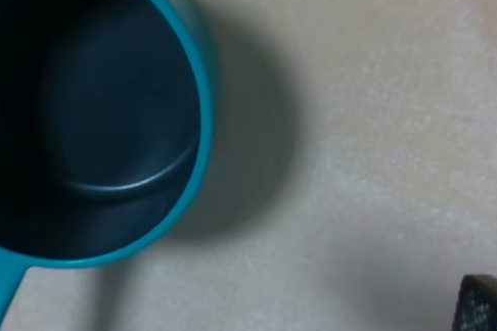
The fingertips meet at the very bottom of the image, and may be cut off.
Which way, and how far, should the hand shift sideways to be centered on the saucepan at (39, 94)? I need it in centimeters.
6 centimeters to the left
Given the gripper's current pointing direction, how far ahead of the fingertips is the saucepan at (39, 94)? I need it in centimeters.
16 centimeters
